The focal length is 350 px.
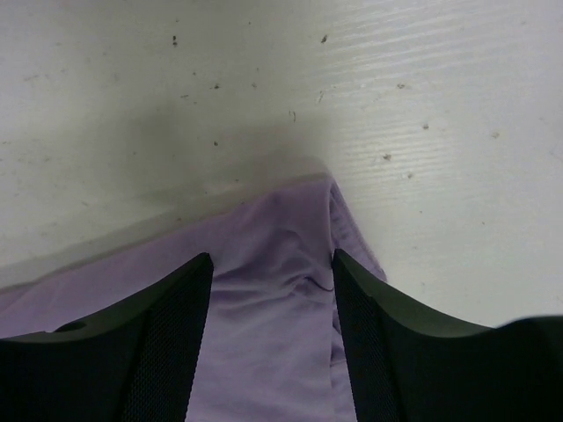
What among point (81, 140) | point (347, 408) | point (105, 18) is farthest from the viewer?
point (347, 408)

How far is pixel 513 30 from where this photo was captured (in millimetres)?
122

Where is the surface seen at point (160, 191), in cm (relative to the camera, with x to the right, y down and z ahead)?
(-5.3, -1.0, 15.1)

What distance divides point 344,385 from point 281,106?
0.587 feet

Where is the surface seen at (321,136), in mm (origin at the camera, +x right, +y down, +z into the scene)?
(16, -31, 140)

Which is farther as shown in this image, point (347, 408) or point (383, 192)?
point (347, 408)

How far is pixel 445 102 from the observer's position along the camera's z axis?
0.441 ft

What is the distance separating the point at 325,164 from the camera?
5.80 inches

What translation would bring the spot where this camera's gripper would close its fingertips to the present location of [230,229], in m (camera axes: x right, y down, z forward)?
(-0.019, -0.012, 0.011)

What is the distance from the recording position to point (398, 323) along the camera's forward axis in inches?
2.83

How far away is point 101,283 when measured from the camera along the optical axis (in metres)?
0.176

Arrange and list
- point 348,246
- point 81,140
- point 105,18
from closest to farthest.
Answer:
point 105,18
point 81,140
point 348,246

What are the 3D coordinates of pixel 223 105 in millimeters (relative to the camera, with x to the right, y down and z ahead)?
(-22, -41, 132)

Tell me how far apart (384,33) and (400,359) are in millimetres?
107

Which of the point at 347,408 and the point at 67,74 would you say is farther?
the point at 347,408

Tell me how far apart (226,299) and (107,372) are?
0.391 feet

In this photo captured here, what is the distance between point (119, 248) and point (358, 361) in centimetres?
12.4

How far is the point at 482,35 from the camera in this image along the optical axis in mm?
122

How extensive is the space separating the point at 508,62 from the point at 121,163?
6.15 inches

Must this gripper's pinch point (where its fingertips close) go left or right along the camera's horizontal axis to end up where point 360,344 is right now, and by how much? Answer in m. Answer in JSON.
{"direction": "right", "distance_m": 0.027}

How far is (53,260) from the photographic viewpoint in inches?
6.69

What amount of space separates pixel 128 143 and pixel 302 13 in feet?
0.270

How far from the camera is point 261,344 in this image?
201mm

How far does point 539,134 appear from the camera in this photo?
0.143 metres

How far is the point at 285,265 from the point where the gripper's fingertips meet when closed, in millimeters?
22

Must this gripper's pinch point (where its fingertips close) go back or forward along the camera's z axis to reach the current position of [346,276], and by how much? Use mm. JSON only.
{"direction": "back", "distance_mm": 29}

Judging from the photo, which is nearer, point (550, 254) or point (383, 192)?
point (383, 192)
